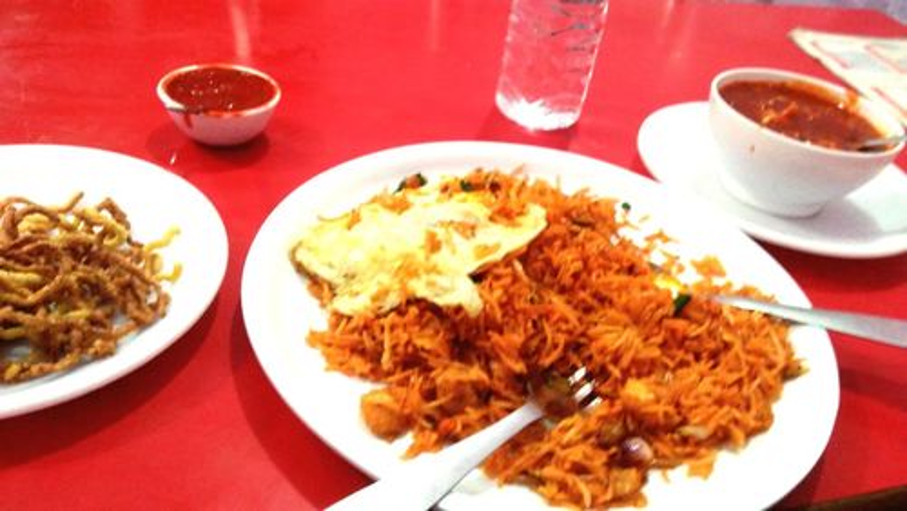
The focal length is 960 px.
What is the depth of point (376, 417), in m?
0.395
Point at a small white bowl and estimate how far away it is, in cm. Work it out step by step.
Pixel: (220, 102)
Edges: (158, 96), (276, 106)
Size in the image = sqrt((276 - 158)^2 + (106 - 96)^2) = 118 px
True size ≈ 6.9 cm
Depth = focal length * true size / size in the image = 960 * 6.9 / 118 = 56.1 cm
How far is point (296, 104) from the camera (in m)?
0.627
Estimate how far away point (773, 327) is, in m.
0.453
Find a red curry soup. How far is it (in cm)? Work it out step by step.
Pixel: (802, 113)
Edges: (719, 87), (887, 147)
Size in the image = sqrt((887 - 719)^2 + (147 - 87)^2) = 178 px
True size ≈ 10.5 cm
Depth = focal length * true size / size in the image = 960 * 10.5 / 178 = 56.6 cm
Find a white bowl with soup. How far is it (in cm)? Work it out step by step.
Pixel: (795, 138)
Edges: (710, 124), (895, 156)
Size in the image = sqrt((895 - 710)^2 + (156 - 124)^2) = 188 px
True size ≈ 10.6 cm
Depth = focal length * true size / size in the image = 960 * 10.6 / 188 = 54.1 cm
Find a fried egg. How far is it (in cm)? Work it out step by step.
Pixel: (412, 247)
Edges: (300, 267), (546, 223)
Size in the image = sqrt((546 - 300)^2 + (267 - 223)^2) = 250 px
True size ≈ 11.9 cm
Depth = focal length * true size / size in the image = 960 * 11.9 / 250 = 45.7 cm
